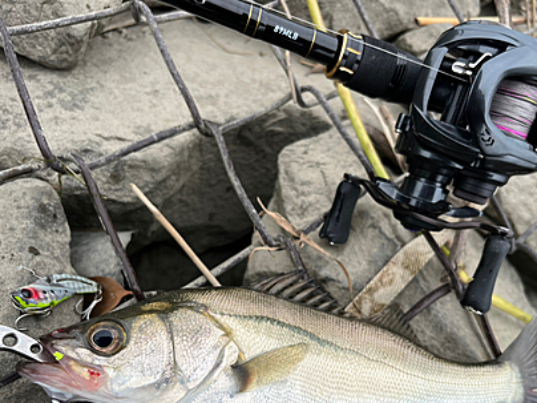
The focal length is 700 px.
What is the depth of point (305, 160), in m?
0.56
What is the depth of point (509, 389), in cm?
46.2
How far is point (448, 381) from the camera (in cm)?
44.3
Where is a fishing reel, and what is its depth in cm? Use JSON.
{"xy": [469, 136], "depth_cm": 41.5}
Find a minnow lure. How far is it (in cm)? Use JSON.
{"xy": [53, 294], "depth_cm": 40.8}
